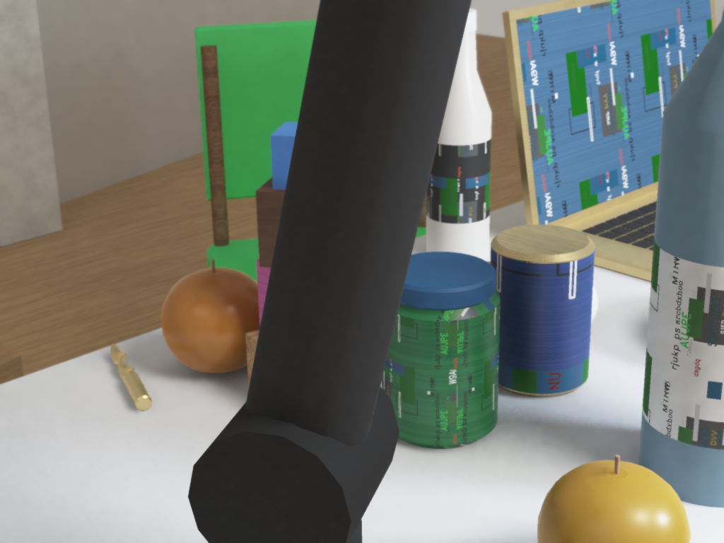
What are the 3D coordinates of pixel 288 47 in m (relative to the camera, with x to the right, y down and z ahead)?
(-0.128, -0.389, 2.083)

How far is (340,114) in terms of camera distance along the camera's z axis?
0.47 m

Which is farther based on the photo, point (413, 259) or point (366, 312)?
point (413, 259)

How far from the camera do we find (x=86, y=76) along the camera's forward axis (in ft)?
13.03

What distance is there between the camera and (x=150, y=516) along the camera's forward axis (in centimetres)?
73.3

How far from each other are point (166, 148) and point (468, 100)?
3.40 meters

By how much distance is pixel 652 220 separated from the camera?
1.20m

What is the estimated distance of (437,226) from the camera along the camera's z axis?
3.693 ft

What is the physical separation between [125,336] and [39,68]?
1016 millimetres

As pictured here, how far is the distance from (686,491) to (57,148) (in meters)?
3.44

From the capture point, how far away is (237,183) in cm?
214.7

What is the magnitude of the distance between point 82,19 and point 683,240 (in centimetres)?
349.8

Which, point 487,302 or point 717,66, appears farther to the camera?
point 487,302

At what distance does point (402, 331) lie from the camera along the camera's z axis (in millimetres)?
777

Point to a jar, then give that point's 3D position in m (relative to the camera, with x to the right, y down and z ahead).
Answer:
[445, 351], at (0.054, 0.051, 0.771)

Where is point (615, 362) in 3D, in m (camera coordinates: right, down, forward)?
(0.195, 0.070, 0.923)

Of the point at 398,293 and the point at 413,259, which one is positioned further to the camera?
the point at 413,259

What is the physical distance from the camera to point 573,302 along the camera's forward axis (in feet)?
2.77
